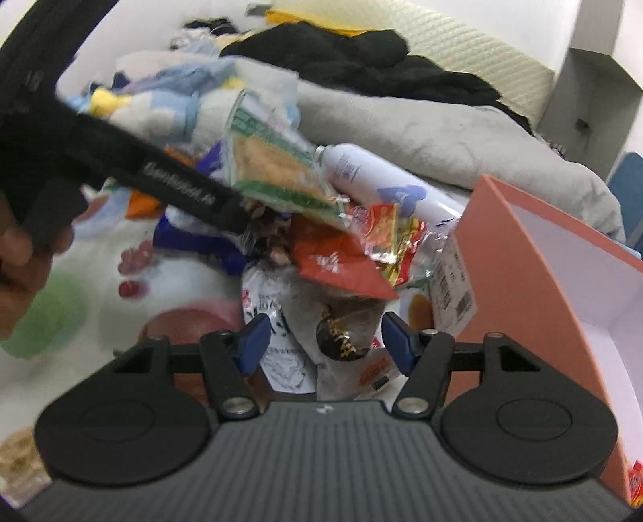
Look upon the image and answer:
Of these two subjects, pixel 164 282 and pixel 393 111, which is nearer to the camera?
pixel 164 282

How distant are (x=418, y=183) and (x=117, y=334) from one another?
0.314m

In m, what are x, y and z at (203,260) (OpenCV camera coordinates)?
(-0.102, 0.009, 0.236)

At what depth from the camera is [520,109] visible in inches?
56.56

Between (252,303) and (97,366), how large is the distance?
0.118 m

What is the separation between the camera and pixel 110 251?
213mm

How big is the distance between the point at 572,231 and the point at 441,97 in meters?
0.531

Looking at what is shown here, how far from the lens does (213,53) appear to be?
92.9 centimetres

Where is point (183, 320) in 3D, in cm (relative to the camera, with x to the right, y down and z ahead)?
(-10.0, 5.0, 18.9)

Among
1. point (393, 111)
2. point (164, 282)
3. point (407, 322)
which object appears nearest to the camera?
point (164, 282)

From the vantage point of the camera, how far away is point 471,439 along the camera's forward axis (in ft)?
0.140

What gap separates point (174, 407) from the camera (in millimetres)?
51

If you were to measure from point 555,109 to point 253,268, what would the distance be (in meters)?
2.171

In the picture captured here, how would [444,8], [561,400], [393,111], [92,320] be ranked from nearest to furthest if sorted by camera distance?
[561,400] → [92,320] → [393,111] → [444,8]

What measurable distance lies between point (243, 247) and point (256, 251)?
0.012 meters

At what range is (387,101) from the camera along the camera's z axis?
508 mm

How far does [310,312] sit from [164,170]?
11.7 centimetres

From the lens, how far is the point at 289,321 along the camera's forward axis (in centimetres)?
18.5

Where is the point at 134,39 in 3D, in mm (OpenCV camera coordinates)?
(-973, -1069, 994)

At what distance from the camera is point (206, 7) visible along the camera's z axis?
1374 mm

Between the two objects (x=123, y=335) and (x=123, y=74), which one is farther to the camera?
(x=123, y=74)

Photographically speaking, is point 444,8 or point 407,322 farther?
point 444,8

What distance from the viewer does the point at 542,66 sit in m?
1.237
